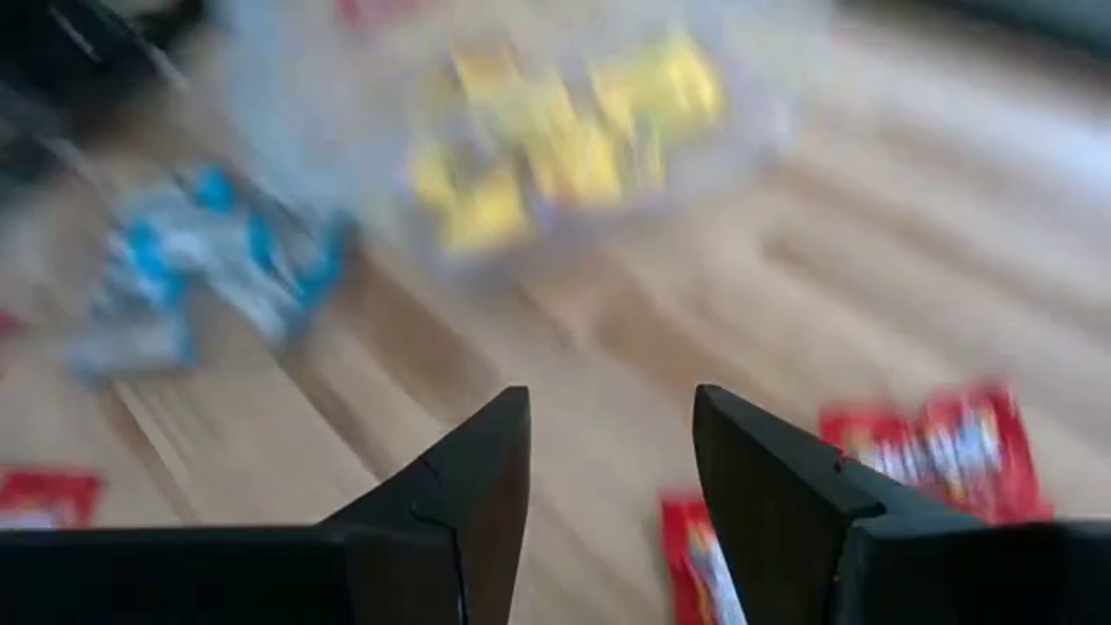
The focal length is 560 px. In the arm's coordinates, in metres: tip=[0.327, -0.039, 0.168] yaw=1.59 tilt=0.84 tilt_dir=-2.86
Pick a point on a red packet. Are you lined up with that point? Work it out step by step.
Red packet: pixel (47, 495)
Where the gripper would land, going straight down: (693, 508)
Offset right in the image ≈ -0.390 m
Offset up in the image ≈ 0.013 m
Image right, in the arm's axes = (cos(yaw), sin(yaw)) = (cos(1.59), sin(1.59)) = (-0.019, 1.000)
Image up, in the arm's axes = (-sin(yaw), cos(yaw)) = (-1.000, -0.019)
Move = offset right * image right + offset up * image up = -0.390 * (-0.019, 1.000) + 0.013 * (-1.000, -0.019) = (-0.006, -0.390) m
Goal = tip + move = (0.327, -0.039) + (-0.006, -0.390) = (0.321, -0.429) m
Distance to move = sqrt((-0.006)^2 + (-0.390)^2) = 0.390 m
Lined up (within 0.02 m)? 0.390 >= 0.02, so no
